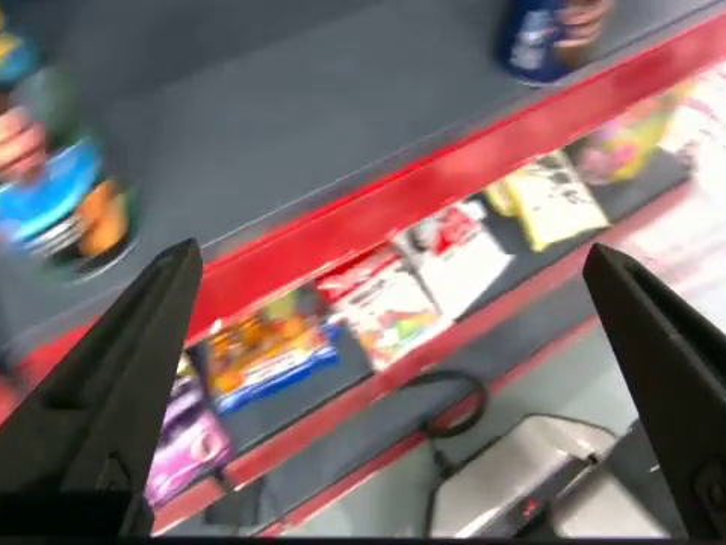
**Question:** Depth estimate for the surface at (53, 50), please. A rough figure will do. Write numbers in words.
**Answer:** Thirty-five centimetres.

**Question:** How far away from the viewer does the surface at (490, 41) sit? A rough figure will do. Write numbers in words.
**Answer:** Thirty-five centimetres.

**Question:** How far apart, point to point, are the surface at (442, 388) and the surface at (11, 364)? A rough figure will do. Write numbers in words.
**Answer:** Ninety centimetres.

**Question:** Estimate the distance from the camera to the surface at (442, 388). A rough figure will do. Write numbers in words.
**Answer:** One hundred five centimetres.

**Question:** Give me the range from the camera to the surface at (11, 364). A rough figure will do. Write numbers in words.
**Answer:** Twenty-four centimetres.

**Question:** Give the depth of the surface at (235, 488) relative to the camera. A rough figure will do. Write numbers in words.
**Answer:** Sixty-two centimetres.

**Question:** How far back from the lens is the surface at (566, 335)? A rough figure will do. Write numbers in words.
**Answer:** One hundred twelve centimetres.

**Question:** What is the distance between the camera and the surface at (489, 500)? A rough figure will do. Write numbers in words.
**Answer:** Eighty-nine centimetres.

